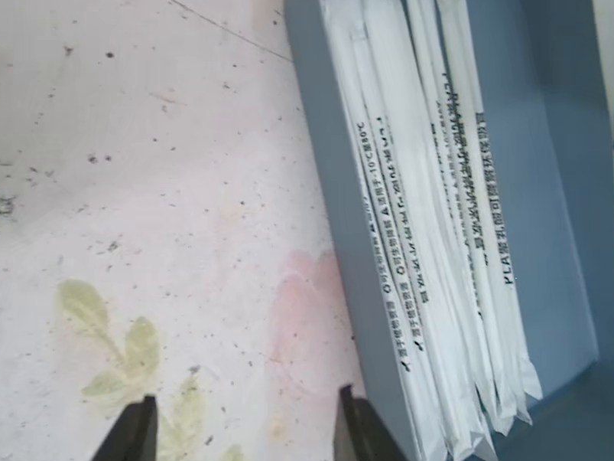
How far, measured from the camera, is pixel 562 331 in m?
0.338

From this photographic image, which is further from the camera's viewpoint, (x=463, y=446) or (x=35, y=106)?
(x=463, y=446)

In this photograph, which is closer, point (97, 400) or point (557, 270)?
point (97, 400)

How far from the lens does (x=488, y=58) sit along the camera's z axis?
0.308 metres

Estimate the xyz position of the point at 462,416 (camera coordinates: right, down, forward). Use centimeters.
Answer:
(7.7, 8.6, 29.2)

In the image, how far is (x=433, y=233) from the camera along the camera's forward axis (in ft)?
0.921

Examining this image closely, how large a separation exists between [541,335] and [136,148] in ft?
0.832

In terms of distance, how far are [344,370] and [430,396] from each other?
0.159ft

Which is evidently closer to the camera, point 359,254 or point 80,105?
point 80,105

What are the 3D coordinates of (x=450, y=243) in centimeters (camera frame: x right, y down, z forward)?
(7.3, 0.4, 28.3)

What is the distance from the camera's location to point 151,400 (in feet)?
0.330

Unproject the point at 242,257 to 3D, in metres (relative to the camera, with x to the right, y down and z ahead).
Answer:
(-0.031, 0.010, 0.237)

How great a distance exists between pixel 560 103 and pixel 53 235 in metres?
0.293

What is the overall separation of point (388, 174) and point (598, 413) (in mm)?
187

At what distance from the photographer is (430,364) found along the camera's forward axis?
284mm

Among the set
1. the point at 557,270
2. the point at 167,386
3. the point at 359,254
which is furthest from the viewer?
the point at 557,270

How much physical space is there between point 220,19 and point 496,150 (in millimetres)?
178

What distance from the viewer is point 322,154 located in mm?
248

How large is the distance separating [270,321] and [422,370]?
0.279 feet

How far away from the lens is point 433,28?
278mm

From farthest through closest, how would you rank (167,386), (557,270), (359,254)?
(557,270)
(359,254)
(167,386)

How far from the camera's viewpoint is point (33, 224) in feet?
0.633

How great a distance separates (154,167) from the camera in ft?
0.707
